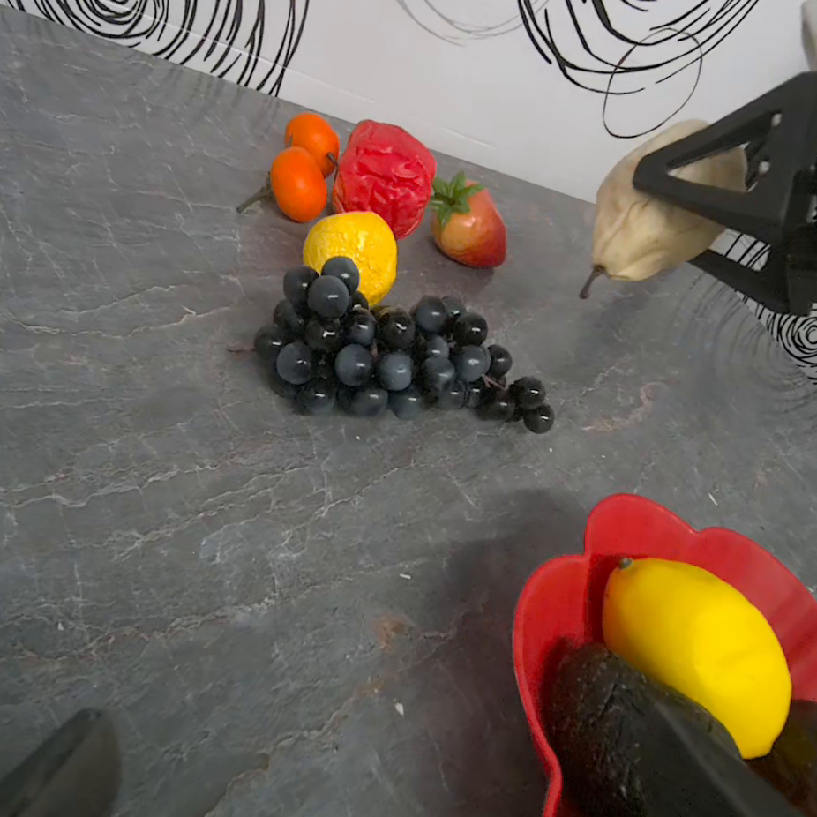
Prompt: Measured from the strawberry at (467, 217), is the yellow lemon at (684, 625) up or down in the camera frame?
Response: Down

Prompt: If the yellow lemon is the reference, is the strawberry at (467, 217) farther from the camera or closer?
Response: Farther

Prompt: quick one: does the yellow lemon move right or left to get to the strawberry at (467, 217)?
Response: Left

